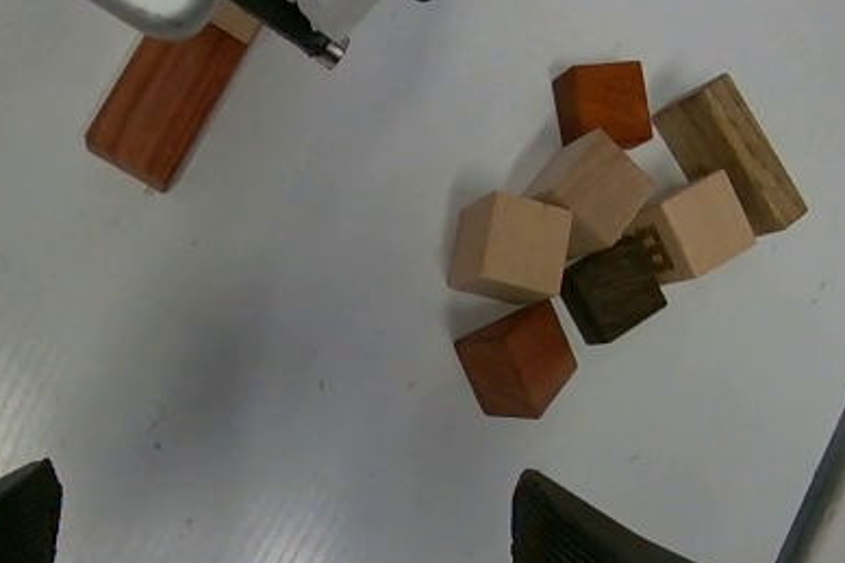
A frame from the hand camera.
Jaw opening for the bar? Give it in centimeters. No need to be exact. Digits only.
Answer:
3
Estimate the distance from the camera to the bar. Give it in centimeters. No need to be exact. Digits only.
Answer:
27
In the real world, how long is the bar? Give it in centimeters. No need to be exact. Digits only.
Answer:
6
